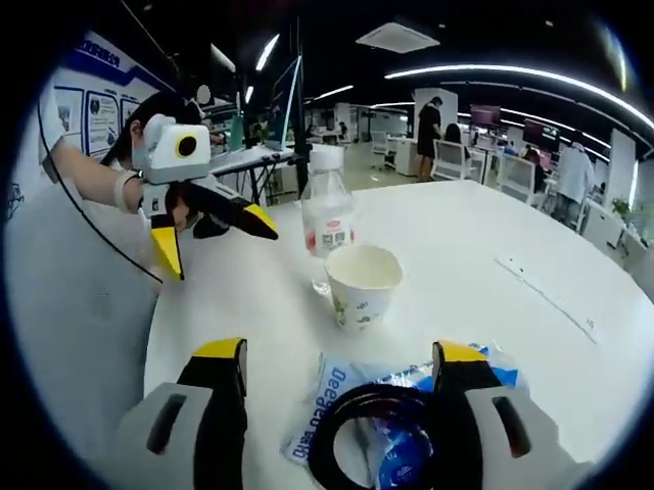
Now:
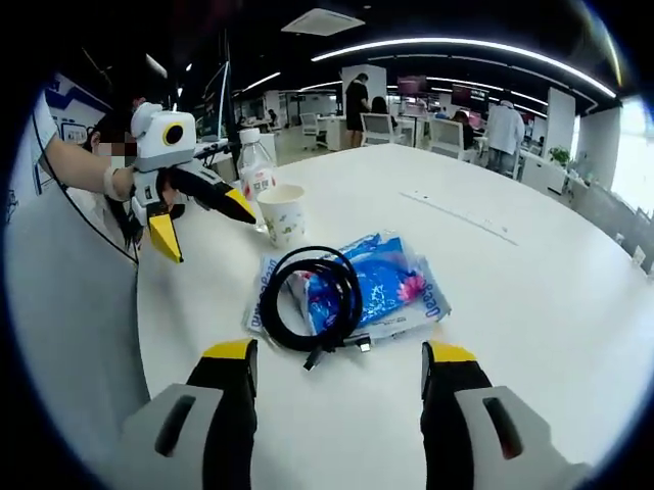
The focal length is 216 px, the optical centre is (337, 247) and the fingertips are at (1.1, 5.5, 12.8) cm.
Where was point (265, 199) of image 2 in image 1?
[342, 276]
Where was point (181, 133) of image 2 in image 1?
[194, 145]
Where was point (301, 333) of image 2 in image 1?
[359, 481]
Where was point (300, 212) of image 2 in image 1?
[387, 300]
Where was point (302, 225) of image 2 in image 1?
[386, 311]
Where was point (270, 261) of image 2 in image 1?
[333, 371]
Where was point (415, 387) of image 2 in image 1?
out of view
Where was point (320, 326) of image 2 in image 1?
[388, 479]
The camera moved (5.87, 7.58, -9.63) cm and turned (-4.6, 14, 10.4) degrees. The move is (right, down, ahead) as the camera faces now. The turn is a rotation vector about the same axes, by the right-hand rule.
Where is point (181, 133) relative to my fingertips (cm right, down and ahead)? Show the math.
In image 1: (194, 145)
Lens distortion: too large to triangulate
Depth ~ 16.7 cm
Right of the camera ~ -17.3 cm
Down from the camera ~ -12.7 cm
From the fingertips = (right, down, depth) - fingertips = (-17.3, -12.7, 16.7) - (1.1, 5.5, 12.8) = (-18.4, -18.2, 3.9) cm
Between the fingers? no
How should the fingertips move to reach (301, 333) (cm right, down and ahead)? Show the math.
In image 1: (359, 481)
Lens distortion: too large to triangulate
Depth ~ 19.8 cm
Right of the camera ~ -3.4 cm
Down from the camera ~ 8.4 cm
From the fingertips = (right, down, depth) - fingertips = (-3.4, 8.4, 19.8) - (1.1, 5.5, 12.8) = (-4.5, 2.9, 7.0) cm
Between the fingers? no
